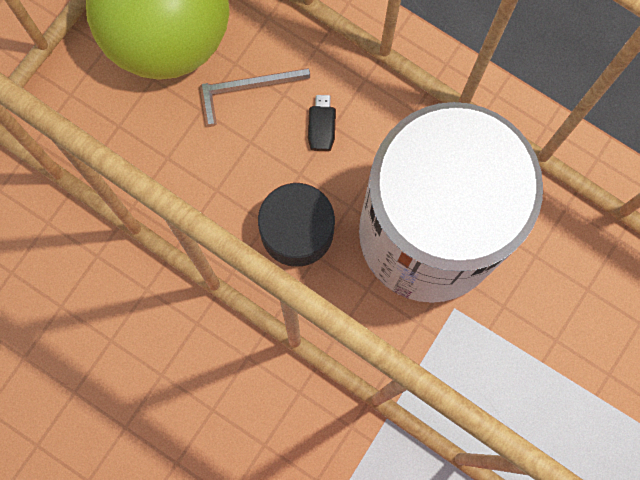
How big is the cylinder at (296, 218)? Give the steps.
Physical span ≈ 4.2 cm
Edges: (296, 183), (296, 266)
Span in pixels = 266 − 183 = 83 px
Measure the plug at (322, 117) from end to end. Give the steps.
Physical span ≈ 3.1 cm
Edges: (322, 95), (322, 150)
Span in pixels = 150 − 95 = 55 px
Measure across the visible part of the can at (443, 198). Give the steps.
Physical span ≈ 7.2 cm
Edges: (384, 139), (504, 259)
Span in pixels = √((504 − 384)² + (259 − 139)²) = 170 px
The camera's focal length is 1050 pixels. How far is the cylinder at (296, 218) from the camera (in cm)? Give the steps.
Depth = focal length × physical span / span in pixels = 1050 × 4.2 / 83 = 53.1 cm
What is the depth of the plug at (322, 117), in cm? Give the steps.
Depth = focal length × physical span / span in pixels = 1050 × 3.1 / 55 = 59.2 cm
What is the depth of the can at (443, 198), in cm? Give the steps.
Depth = focal length × physical span / span in pixels = 1050 × 7.2 / 170 = 44.5 cm
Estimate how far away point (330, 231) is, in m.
0.522
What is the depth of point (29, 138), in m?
0.479
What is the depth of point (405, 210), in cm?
44.0
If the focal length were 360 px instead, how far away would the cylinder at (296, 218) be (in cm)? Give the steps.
Depth = focal length × physical span / span in pixels = 360 × 4.2 / 83 = 18.2 cm
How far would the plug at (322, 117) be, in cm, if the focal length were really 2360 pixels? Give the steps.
Depth = focal length × physical span / span in pixels = 2360 × 3.1 / 55 = 133.0 cm
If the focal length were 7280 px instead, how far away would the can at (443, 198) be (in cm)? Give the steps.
Depth = focal length × physical span / span in pixels = 7280 × 7.2 / 170 = 308.3 cm
